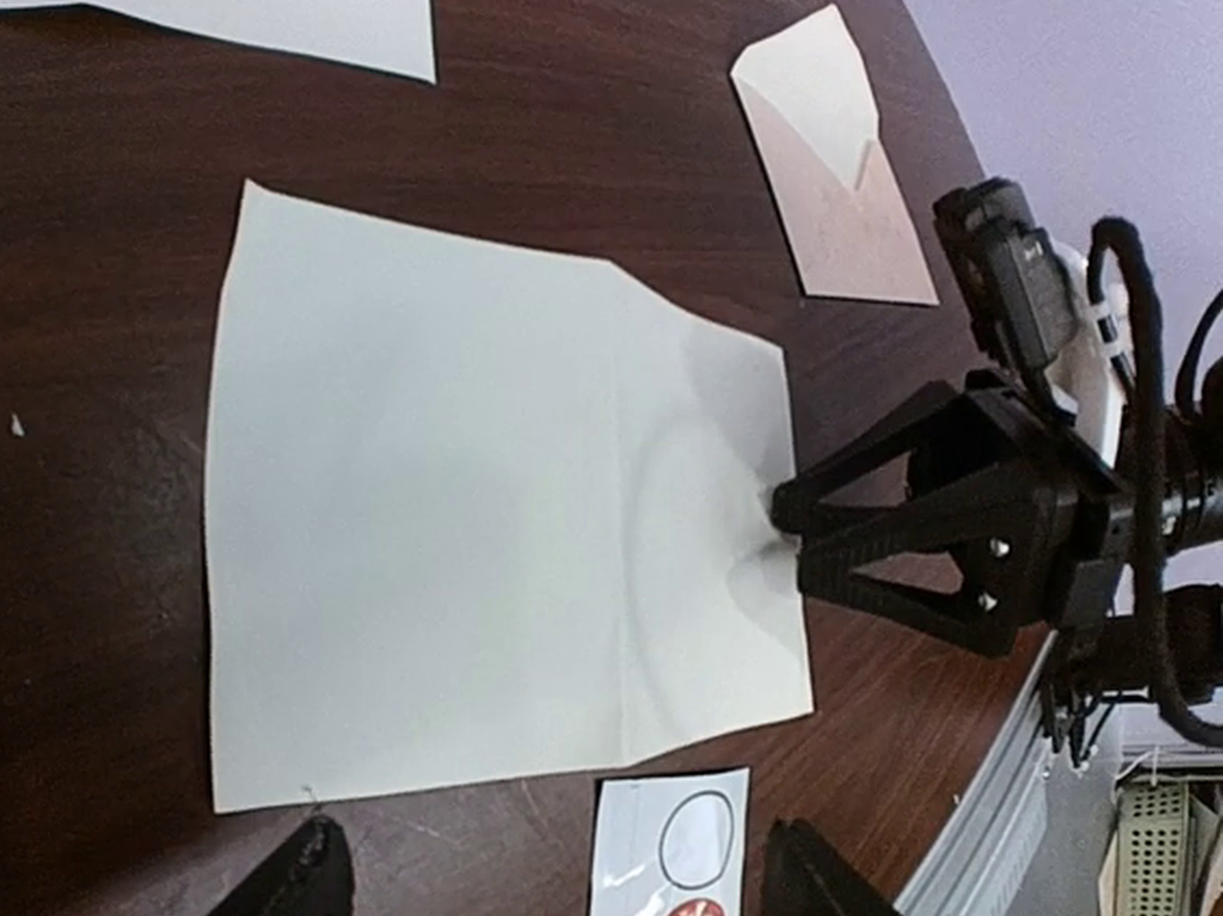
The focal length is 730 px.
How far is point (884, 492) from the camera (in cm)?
30.6
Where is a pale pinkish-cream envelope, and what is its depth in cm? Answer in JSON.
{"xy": [801, 85], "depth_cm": 32.8}
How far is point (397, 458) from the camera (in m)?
0.169
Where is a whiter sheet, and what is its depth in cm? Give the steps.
Location: (498, 557)
Edge pixels: (492, 242), (514, 777)
Size in pixels = sqrt((514 - 492)**2 + (777 - 242)**2) = 535 px
True size ~ 14.3 cm
Depth = focal length * true size / size in pixels = 730 * 14.3 / 535 = 19.5 cm
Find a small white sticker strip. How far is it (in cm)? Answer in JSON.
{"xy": [672, 832], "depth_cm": 19.9}
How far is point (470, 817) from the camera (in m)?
0.163
